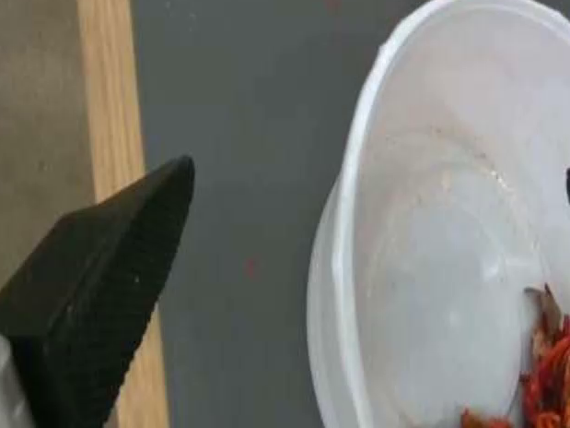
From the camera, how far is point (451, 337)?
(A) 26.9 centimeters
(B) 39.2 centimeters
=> A
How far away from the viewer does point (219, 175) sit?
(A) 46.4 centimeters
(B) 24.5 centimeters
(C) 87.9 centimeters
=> B
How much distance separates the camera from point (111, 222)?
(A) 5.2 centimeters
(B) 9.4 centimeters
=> B
